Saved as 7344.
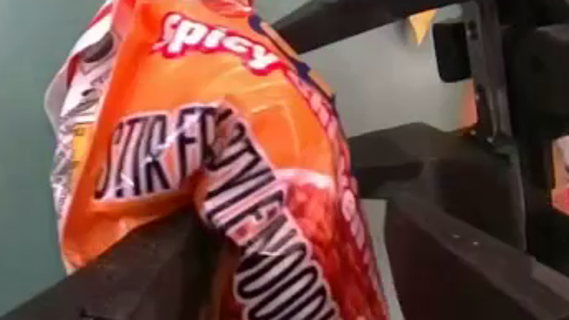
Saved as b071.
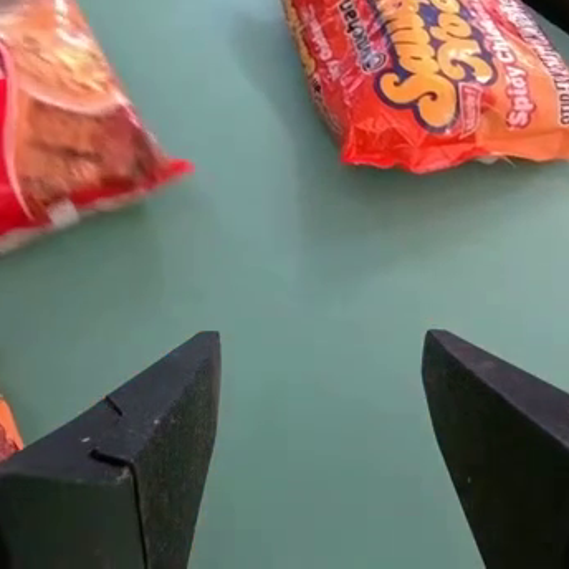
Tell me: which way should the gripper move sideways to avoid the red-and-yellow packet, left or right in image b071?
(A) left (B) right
A
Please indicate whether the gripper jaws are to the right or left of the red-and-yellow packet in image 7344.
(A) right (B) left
A
